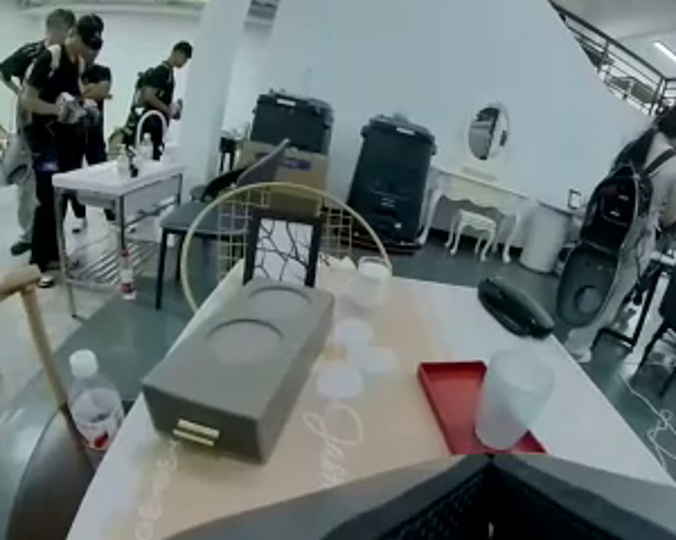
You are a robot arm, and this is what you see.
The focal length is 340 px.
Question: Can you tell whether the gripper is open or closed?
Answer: No, only a dark shape shows at the bottom edge, so the gripper's state can't be made out.

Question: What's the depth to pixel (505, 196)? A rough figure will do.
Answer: Approximately 10 feet.

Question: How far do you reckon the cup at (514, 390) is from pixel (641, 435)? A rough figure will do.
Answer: Looks like 5 feet.

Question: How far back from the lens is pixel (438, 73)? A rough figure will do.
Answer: Pixel (438, 73) sits about 9 feet away.

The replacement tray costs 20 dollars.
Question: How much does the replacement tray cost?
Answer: 20 dollars

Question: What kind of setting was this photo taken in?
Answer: It was taken indoors, in a large room with white walls, furniture and several people.

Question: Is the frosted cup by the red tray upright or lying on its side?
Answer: The frosted cup is upright.

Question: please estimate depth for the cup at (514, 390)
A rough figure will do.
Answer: Its depth is about 1 foot.

